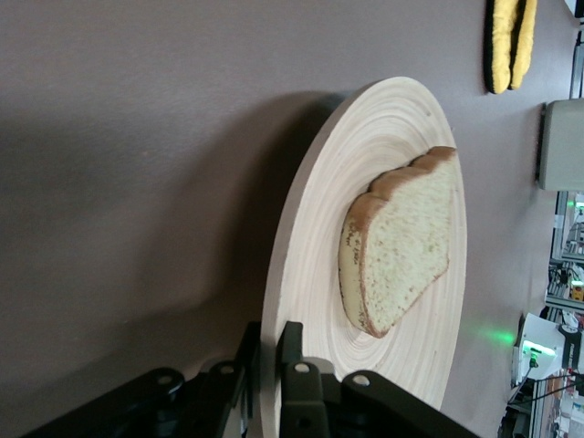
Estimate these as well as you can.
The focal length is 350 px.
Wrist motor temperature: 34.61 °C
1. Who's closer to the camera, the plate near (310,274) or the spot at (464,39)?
plate near (310,274)
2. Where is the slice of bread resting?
The slice of bread is on the round plate.
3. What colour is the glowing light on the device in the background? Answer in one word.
Green
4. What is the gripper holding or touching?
The edge of the plate
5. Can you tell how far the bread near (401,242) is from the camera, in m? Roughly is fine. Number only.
0.25
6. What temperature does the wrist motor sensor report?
The wrist motor sensor reports 34.61 °C.
